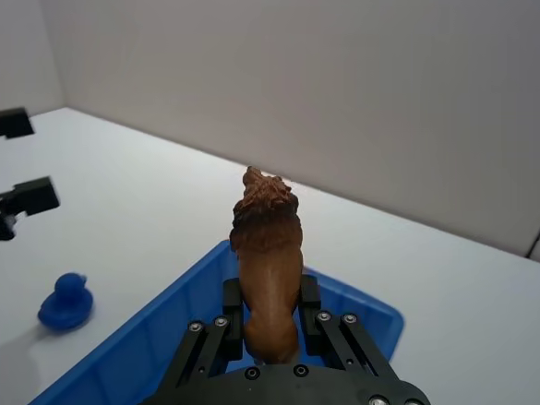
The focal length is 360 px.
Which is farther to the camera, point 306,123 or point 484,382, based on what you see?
point 306,123

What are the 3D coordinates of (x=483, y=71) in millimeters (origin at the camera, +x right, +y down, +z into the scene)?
(239, -147, 409)

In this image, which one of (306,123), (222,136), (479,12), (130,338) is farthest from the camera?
(222,136)

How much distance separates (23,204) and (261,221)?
13.4 cm

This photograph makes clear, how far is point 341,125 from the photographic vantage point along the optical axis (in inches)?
20.94

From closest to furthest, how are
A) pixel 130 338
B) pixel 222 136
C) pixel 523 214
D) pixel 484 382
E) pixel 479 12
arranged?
pixel 130 338 < pixel 484 382 < pixel 479 12 < pixel 523 214 < pixel 222 136

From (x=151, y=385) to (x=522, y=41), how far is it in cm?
48.9

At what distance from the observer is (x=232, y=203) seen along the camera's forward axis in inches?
21.59

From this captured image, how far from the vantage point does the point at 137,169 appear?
62.4 cm

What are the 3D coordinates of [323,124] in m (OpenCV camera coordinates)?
(0.080, -0.118, 0.545)

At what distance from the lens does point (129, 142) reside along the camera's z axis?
2.362ft

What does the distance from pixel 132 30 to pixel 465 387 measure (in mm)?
735

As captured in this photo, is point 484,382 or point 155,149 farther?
point 155,149

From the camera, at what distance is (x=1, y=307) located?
0.36 metres

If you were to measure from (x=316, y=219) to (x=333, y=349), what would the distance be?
15.47 inches

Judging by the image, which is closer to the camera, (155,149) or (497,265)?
(497,265)

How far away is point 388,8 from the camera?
1.416 ft

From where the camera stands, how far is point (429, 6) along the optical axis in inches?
16.10

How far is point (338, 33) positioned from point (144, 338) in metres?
0.42

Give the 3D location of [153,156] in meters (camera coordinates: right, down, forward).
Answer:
(-0.218, -0.087, 0.673)

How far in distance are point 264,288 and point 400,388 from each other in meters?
0.07

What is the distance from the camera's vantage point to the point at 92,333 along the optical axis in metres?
0.34

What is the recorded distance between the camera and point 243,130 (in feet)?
2.08
